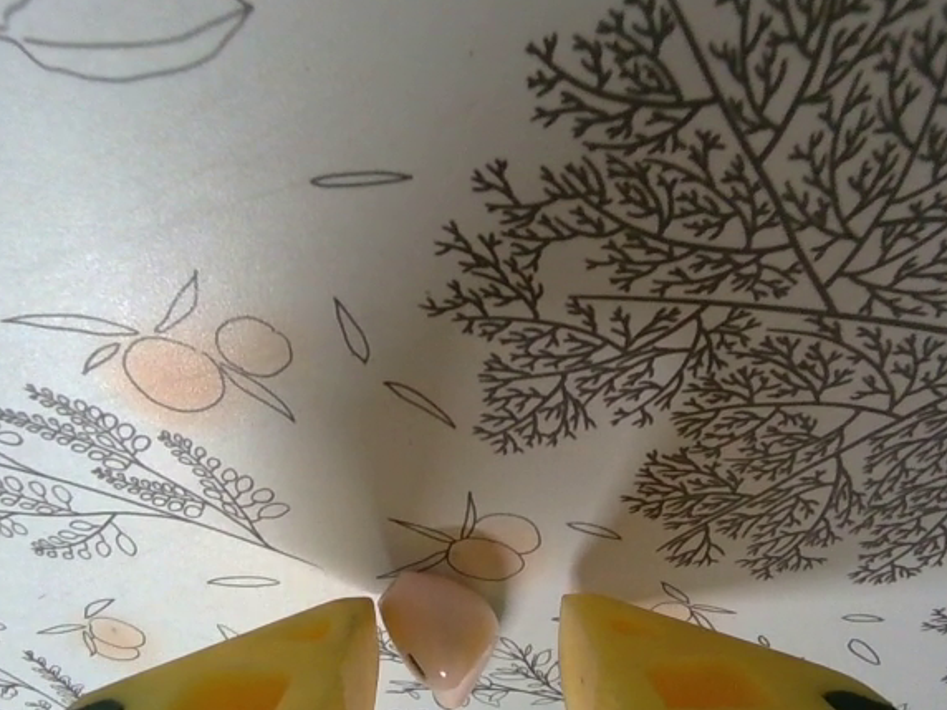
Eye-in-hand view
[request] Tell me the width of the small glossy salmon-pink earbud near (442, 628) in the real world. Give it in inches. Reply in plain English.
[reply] In reality, the small glossy salmon-pink earbud near (442, 628) is 0.7 in wide.
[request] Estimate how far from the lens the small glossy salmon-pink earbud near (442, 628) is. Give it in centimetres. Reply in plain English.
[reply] The estimated depth of the small glossy salmon-pink earbud near (442, 628) from the camera is 9.0 cm.
